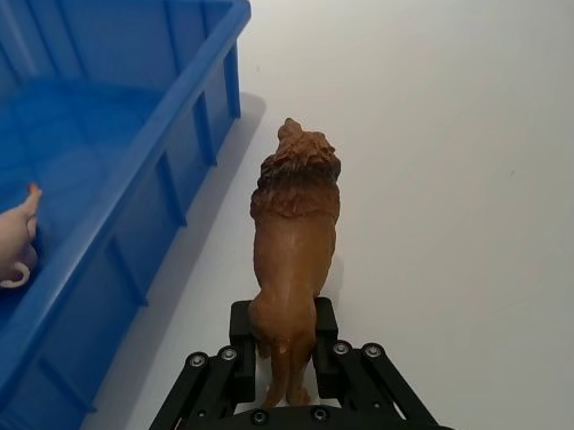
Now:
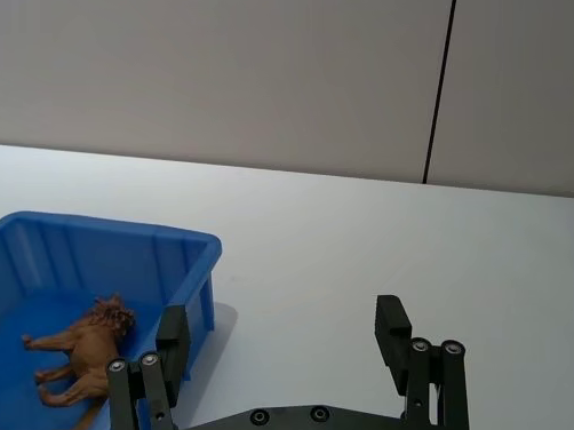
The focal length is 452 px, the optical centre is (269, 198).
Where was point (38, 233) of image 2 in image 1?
[23, 3]
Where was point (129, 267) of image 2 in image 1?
[137, 43]
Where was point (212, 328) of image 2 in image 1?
[238, 115]
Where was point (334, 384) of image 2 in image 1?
[380, 173]
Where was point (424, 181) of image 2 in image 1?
out of view
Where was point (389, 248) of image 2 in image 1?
[440, 42]
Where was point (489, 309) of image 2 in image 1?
[558, 104]
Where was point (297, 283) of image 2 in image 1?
[333, 75]
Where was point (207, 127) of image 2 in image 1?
out of view
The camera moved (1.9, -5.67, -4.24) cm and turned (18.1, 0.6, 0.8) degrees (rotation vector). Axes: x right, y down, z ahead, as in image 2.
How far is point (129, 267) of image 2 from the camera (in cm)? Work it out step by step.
Match in image 1: (137, 43)
Lens distortion: small
With the camera's turn undone = (137, 43) rotated by (-18.1, -0.6, -0.8) degrees = (138, 193)
Disparity in y = 193 - 267 = -74 px
Pixels from centre = 193 - 198 = -5 px
Depth = (focal length · move down - pixels from centre · move ahead) / disparity = (452 · (-5.67) - (-5) · (-4.24)) / (-74) = (-2562.84 - 21.2) / (-74) = -2584.04 / (-74) = 34.9 cm
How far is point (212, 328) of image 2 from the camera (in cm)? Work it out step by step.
Match in image 1: (238, 115)
Lens distortion: small
With the camera's turn undone = (238, 115) rotated by (-18.1, -0.6, -0.8) degrees = (233, 260)
Disparity in y = 260 - 328 = -68 px
Pixels from centre = 260 - 198 = 62 px
Depth = (focal length · move down - pixels from centre · move ahead) / disparity = (452 · (-5.67) - 62 · (-4.24)) / (-68) = (-2562.84 - (-262.88)) / (-68) = -2299.96 / (-68) = 33.8 cm
